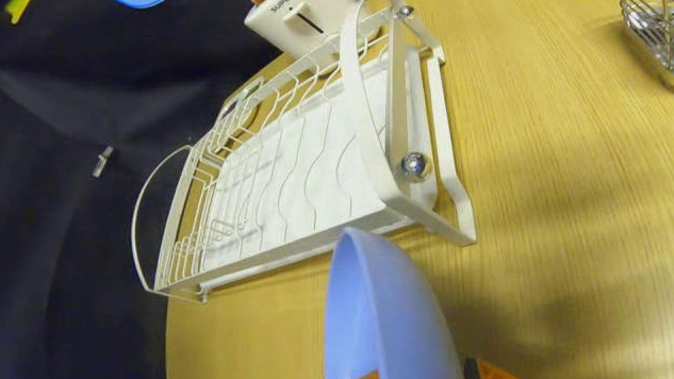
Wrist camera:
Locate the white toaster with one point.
(297, 9)
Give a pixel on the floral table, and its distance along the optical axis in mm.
I don't see any floral table in this image.
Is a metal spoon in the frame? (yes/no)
no
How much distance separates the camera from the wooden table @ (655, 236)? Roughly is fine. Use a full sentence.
The distance between the camera and the wooden table @ (655, 236) comes out to 132 millimetres.
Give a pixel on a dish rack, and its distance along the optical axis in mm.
(303, 164), 388 millimetres
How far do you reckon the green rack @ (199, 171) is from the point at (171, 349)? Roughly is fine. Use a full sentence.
This image doesn't seem to have a green rack in it.
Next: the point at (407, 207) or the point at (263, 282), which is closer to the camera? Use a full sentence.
Comparing the point at (407, 207) and the point at (263, 282), the smaller distance from the camera belongs to the point at (407, 207).
